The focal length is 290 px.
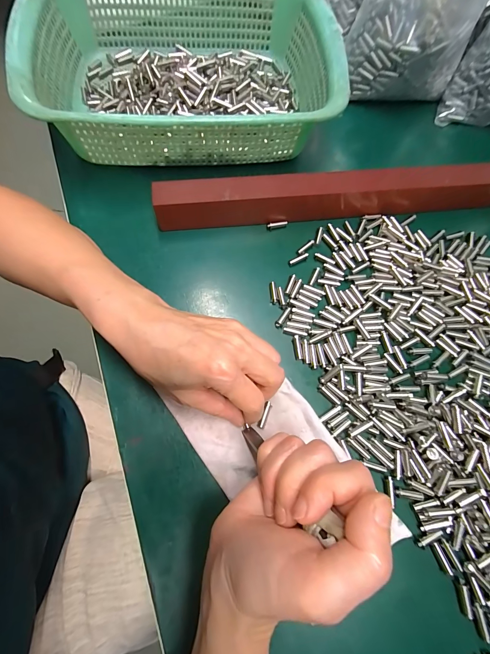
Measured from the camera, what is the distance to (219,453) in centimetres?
22.1

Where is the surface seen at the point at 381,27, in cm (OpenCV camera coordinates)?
(14.4, -31.7, 30.3)

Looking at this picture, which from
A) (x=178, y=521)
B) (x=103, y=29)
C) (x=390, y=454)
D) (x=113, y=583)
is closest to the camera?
(x=178, y=521)

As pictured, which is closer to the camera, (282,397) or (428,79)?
(282,397)

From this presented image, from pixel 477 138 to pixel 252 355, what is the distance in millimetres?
436

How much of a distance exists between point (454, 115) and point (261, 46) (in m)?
0.26

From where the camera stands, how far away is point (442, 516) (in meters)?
0.21

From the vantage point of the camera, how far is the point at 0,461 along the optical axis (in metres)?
0.19

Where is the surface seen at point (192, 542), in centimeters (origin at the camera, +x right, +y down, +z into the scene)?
(-3.7, 15.1, 20.5)

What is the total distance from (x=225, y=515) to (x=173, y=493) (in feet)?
0.19

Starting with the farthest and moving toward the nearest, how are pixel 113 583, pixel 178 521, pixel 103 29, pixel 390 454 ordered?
1. pixel 103 29
2. pixel 113 583
3. pixel 390 454
4. pixel 178 521

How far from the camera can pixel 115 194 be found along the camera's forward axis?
0.29 meters

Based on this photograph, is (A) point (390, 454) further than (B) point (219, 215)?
No

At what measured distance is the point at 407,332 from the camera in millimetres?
263

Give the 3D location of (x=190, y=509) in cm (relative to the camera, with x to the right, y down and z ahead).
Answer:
(-4.0, 13.2, 21.1)

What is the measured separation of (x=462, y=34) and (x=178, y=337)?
0.43 meters

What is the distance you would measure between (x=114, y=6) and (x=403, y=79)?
334 mm

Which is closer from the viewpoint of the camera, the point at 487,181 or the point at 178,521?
the point at 178,521

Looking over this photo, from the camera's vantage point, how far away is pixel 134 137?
0.851 feet

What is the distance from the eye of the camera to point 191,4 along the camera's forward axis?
1.052 feet

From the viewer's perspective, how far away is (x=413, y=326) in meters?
0.27

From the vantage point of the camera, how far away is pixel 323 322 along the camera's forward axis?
0.26 meters

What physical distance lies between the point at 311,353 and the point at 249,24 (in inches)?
15.69
